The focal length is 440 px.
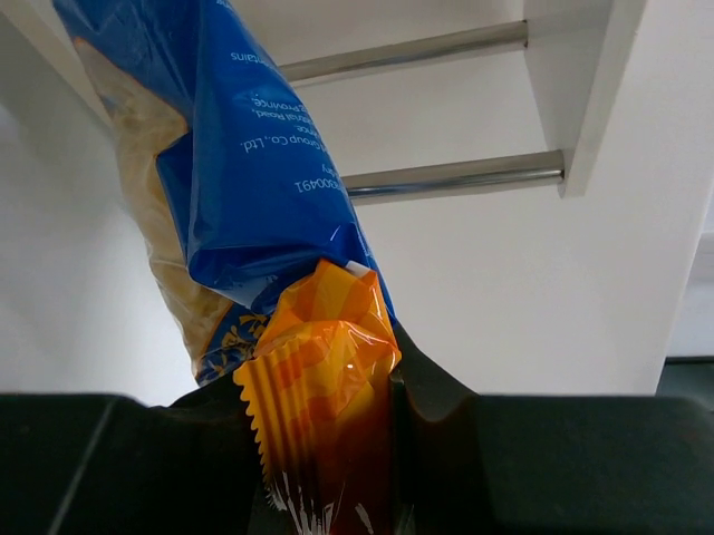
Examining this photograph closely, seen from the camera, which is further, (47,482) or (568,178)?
(568,178)

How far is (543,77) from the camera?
351 mm

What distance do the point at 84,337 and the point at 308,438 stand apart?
11.74 inches

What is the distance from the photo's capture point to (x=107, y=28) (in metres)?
0.145

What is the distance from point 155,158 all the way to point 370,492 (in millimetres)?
121

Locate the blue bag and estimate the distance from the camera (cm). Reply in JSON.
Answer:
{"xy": [247, 167], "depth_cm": 10.9}

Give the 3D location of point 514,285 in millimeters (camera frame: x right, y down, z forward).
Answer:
(209, 31, 618)

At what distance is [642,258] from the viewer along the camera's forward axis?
572 millimetres

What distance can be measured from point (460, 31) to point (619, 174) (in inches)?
9.75

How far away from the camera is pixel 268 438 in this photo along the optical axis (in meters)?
0.072

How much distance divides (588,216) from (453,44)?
0.906ft

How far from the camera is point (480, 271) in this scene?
60.8 cm

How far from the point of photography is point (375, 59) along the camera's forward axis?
0.426 meters

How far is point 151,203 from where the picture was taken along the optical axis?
0.148 meters

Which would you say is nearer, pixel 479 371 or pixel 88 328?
pixel 88 328

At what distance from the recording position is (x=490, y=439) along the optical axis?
0.104 feet

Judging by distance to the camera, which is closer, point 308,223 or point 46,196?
point 308,223

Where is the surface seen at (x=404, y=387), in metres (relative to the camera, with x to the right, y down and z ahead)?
(0.007, 0.023, 0.081)
